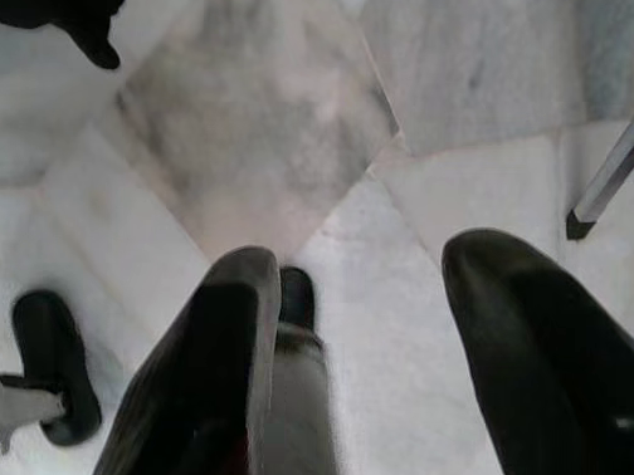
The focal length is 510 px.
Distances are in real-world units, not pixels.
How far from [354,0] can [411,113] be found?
16.6 centimetres

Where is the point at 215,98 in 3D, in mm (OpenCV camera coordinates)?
(-131, -178, 641)

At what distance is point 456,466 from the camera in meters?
0.645

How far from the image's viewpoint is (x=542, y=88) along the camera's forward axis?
26.41 inches

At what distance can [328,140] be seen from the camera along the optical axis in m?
0.648

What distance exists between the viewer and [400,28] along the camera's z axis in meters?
0.661

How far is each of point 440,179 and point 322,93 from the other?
186 mm

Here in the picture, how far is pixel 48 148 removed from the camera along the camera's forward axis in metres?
0.624

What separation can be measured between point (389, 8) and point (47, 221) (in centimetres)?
51.8

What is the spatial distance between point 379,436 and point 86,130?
537 mm

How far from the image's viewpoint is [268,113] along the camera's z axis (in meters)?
0.645

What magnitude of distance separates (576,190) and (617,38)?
207 mm

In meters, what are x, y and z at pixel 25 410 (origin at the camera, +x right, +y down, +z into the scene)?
(-0.291, 0.173, 0.485)

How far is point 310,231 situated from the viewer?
642 mm

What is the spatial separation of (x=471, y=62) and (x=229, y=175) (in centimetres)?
34.4

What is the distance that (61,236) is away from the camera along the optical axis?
62.1 cm

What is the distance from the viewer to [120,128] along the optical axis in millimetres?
632

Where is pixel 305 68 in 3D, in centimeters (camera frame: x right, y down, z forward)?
(-1.7, -21.8, 65.0)
